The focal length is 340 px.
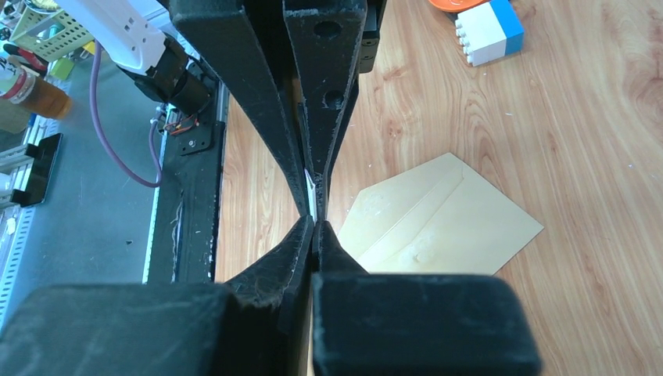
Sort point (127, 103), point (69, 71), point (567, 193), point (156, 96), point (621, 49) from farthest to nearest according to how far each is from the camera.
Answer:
point (69, 71), point (127, 103), point (156, 96), point (621, 49), point (567, 193)

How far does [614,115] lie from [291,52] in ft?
1.297

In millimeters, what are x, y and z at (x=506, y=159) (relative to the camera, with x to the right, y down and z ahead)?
(202, -30, 378)

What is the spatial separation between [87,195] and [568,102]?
790 millimetres

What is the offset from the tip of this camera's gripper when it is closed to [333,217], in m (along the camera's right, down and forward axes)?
(0.013, 0.022, 0.286)

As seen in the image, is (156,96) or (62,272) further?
(62,272)

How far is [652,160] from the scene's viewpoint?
0.325 m

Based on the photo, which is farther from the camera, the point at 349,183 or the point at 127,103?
the point at 127,103

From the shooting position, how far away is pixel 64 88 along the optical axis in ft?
2.680

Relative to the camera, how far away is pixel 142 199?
0.577 meters

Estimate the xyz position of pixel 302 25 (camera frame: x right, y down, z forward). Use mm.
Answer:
(-7, -42, 88)

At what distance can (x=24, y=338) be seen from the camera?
0.031 m

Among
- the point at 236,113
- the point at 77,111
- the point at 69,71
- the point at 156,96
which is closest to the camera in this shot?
the point at 156,96

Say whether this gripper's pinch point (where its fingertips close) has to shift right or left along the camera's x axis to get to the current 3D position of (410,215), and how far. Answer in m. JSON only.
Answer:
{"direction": "right", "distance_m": 0.104}

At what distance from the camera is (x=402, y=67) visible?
18.53 inches

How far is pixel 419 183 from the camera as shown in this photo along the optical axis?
1.326 feet

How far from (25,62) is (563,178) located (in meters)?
1.124

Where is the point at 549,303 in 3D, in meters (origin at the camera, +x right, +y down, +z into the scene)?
(0.213, 0.113, 0.319)

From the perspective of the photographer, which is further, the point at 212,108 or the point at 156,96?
the point at 212,108

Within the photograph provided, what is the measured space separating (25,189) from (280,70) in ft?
2.847

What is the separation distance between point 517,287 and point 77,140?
2.795 ft

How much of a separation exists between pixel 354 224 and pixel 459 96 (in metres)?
0.209

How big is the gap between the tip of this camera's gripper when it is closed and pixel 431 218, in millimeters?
268

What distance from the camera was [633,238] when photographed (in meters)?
0.311

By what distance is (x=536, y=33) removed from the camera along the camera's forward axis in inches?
16.23

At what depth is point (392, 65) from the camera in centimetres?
47.8

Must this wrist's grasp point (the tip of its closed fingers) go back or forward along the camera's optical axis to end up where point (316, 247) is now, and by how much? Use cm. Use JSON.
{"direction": "back", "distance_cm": 4.1}
